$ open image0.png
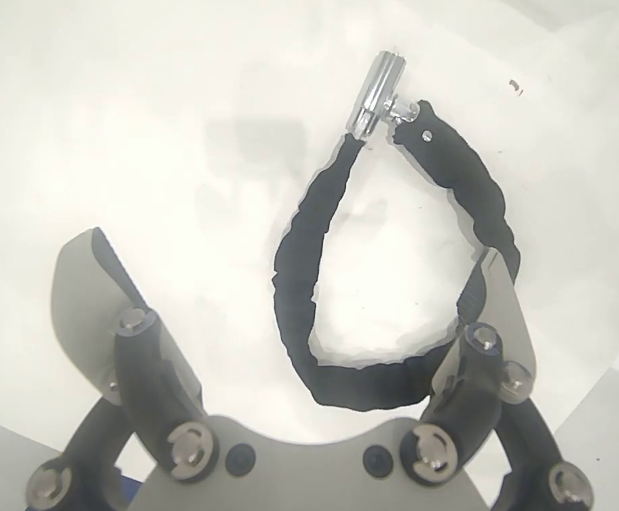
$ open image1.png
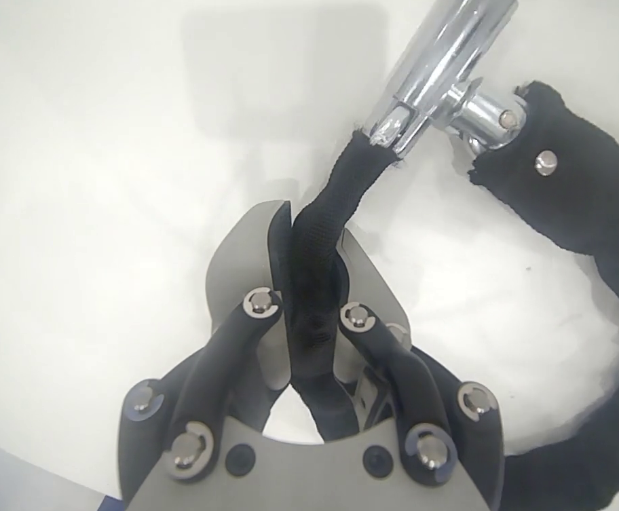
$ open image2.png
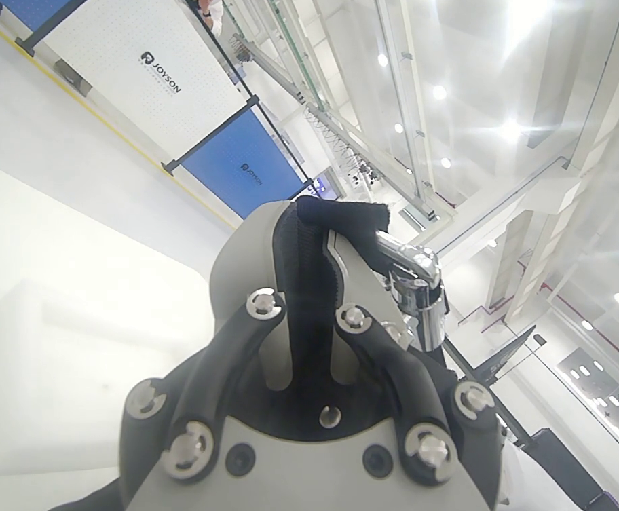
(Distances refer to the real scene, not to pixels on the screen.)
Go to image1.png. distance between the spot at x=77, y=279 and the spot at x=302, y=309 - 137 mm
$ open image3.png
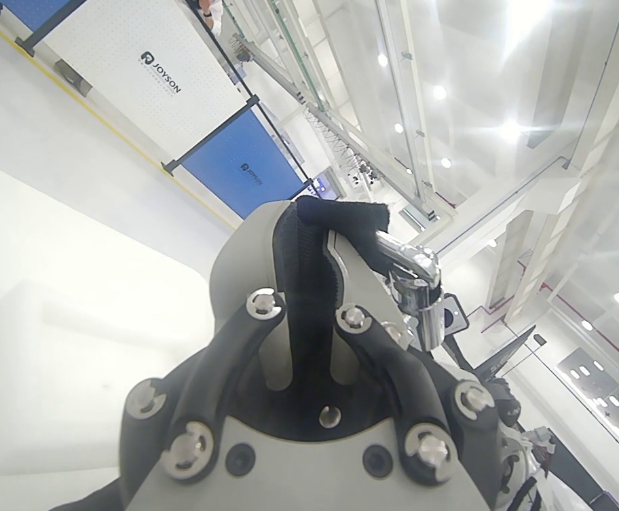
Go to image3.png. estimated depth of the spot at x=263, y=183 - 3533 mm
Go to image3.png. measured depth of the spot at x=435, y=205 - 5743 mm
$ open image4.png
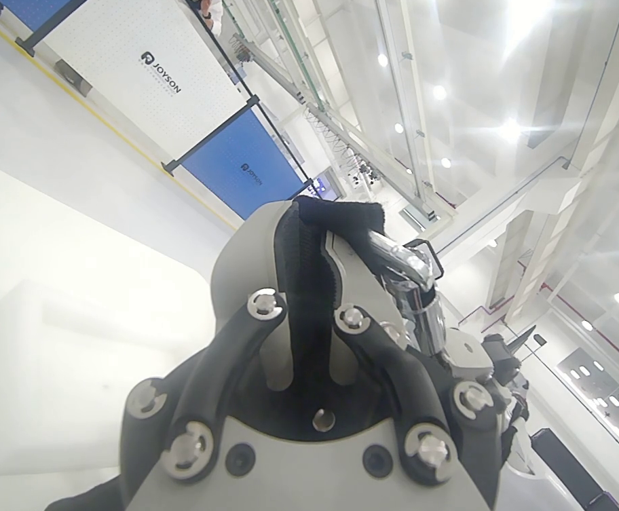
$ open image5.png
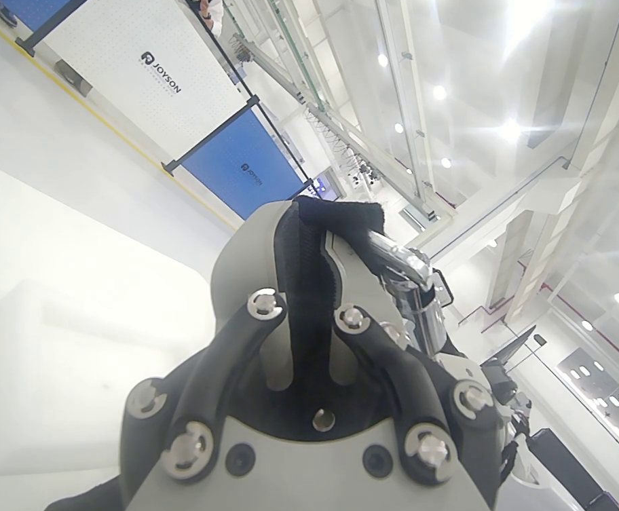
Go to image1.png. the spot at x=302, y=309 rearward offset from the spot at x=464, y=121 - 27 mm
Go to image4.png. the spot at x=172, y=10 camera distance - 2265 mm
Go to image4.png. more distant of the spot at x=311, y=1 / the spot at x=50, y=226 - The spot at x=311, y=1
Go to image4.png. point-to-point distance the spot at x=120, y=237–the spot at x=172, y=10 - 2549 mm
